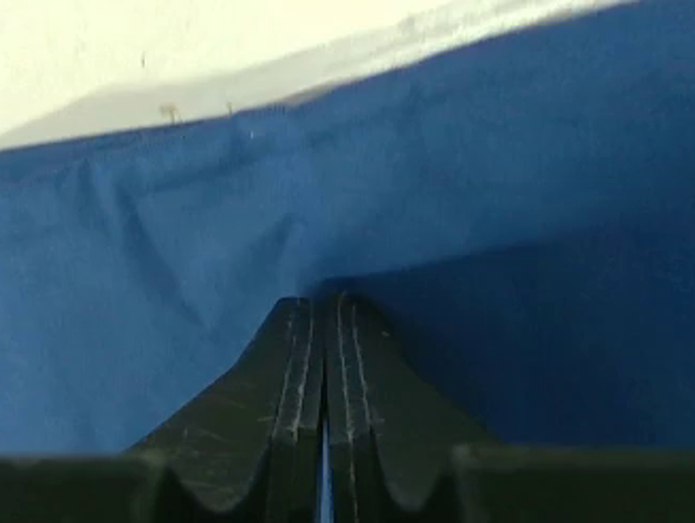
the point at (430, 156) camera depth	12.9 centimetres
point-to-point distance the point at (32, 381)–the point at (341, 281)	8.5 centimetres
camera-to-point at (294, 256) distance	14.7 centimetres
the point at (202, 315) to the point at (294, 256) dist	2.5 centimetres
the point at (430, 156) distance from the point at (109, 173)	6.8 centimetres
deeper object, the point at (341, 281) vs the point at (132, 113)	The point at (132, 113)
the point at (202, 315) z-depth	16.0 centimetres
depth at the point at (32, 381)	18.7 centimetres
